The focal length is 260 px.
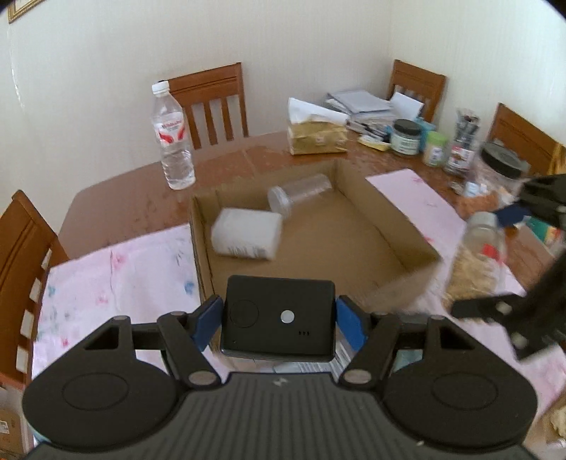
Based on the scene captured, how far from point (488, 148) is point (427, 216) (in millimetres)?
171

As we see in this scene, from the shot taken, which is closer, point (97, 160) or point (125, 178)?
point (125, 178)

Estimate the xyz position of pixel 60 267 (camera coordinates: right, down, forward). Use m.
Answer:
(-0.414, 0.056, 0.366)

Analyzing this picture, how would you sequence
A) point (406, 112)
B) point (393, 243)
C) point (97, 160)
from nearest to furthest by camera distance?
point (393, 243) → point (97, 160) → point (406, 112)

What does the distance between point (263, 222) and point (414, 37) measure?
146.0 cm

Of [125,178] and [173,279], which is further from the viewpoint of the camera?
[125,178]

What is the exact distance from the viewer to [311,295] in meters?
0.144

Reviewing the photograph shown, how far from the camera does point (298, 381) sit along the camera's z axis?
0.059 meters

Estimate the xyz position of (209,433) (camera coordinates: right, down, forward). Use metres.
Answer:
(-0.014, 0.039, 0.040)

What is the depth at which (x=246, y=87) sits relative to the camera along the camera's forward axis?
1135mm

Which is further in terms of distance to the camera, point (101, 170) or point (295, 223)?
point (101, 170)

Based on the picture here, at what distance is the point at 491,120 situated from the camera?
0.783m

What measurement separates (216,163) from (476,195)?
55.3 centimetres

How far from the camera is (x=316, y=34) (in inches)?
40.94

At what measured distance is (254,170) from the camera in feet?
1.779

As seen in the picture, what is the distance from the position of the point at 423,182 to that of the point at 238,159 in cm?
41.4

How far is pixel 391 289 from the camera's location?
23.1 cm

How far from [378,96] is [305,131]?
120.8 cm

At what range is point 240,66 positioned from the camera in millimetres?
1015

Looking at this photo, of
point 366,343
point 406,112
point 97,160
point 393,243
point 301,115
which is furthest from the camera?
point 406,112

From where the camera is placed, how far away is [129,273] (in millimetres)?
353

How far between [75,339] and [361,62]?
166.9 cm

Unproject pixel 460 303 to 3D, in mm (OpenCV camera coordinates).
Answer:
(121, 44, 144)
